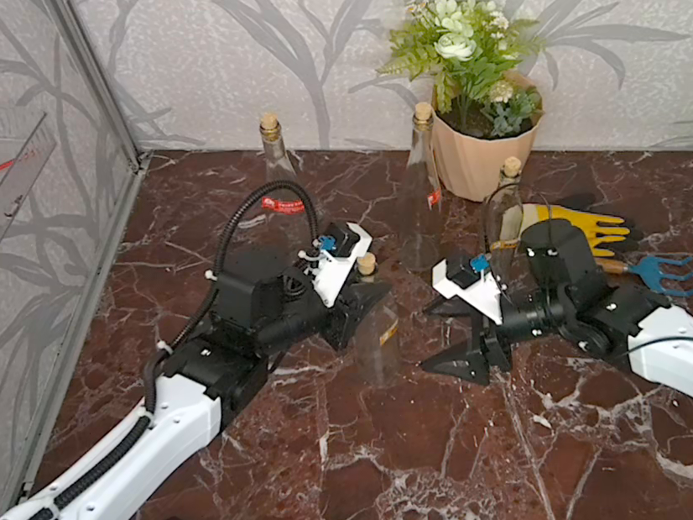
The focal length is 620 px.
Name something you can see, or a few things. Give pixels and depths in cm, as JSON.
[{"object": "tall slim glass bottle", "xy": [420, 202], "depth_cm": 95.0}, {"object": "pink flower pot", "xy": [469, 166], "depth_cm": 105.7}, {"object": "green artificial plant", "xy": [473, 53], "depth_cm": 96.3}]
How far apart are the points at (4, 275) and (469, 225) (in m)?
0.734
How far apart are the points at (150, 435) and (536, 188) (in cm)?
84.4
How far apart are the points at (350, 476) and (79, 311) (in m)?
0.565
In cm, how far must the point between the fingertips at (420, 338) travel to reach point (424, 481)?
23.0
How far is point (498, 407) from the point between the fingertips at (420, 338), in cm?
23.9
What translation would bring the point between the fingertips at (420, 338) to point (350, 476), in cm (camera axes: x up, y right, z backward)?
-21.0, -9.3, -9.5
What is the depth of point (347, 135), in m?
1.245
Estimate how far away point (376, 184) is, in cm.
120.2
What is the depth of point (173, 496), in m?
0.825
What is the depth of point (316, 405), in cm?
90.7
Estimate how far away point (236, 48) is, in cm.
109.1
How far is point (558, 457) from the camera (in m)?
0.862
